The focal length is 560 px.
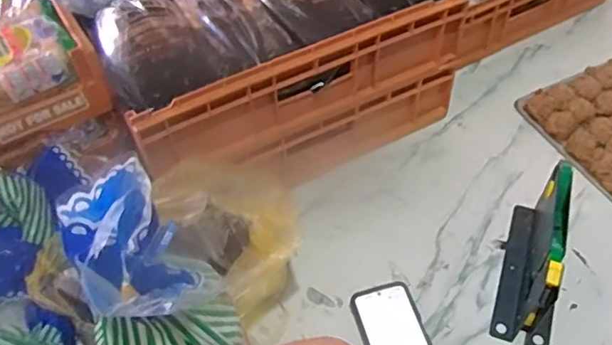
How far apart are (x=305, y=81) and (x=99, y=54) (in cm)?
27.6

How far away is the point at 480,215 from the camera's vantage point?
2.714 feet

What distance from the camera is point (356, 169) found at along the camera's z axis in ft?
2.958

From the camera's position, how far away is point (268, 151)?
808 mm

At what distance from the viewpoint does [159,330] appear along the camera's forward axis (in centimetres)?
43.9

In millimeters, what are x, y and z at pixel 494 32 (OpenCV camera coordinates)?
(342, -254, 1023)

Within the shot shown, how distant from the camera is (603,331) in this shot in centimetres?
70.8

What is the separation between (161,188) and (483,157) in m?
0.512

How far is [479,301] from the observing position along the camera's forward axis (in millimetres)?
741

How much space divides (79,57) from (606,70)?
858mm

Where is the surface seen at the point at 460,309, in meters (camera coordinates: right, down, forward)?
(0.205, 0.182, 0.736)

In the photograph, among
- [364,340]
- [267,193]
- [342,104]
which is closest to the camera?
[267,193]

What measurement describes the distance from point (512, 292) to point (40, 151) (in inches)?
27.17

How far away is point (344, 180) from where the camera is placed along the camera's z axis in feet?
2.915

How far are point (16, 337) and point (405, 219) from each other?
532 millimetres

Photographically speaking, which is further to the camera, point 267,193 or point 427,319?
point 427,319

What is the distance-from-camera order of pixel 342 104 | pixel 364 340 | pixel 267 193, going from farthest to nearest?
1. pixel 342 104
2. pixel 364 340
3. pixel 267 193

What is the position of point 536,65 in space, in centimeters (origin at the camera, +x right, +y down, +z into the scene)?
(42.4, -19.7, 103.5)

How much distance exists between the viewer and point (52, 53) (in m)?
0.747

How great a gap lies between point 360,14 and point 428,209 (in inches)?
11.87

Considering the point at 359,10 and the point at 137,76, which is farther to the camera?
the point at 359,10

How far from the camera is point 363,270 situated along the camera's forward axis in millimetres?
768

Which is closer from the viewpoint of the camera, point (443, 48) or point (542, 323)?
point (542, 323)
